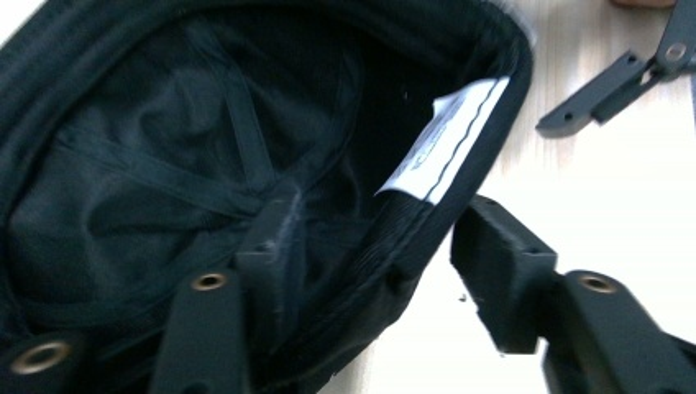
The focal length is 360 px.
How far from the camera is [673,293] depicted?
168mm

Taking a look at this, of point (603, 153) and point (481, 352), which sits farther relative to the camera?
point (603, 153)

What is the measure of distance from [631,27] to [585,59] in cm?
3.7

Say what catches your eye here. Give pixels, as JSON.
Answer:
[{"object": "cap", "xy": [164, 164]}, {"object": "white label", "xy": [447, 151]}]

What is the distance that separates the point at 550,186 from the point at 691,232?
2.77 inches

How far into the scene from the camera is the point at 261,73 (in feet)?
0.59

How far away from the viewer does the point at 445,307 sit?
16.8cm

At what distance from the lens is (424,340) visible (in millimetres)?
164

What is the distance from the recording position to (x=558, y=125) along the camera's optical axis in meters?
0.14

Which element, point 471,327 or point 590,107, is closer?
point 590,107

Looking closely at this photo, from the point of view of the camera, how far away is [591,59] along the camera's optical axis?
0.20m

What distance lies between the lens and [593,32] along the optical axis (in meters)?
0.21

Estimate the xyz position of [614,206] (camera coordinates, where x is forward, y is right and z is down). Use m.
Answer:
(0.180, 0.136, 0.004)

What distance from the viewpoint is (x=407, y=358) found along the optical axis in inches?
6.39

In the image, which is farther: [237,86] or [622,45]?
[622,45]

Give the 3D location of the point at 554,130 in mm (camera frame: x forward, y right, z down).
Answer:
(141, 82, -27)

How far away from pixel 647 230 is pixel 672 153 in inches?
1.84

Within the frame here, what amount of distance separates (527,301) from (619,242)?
0.14 meters
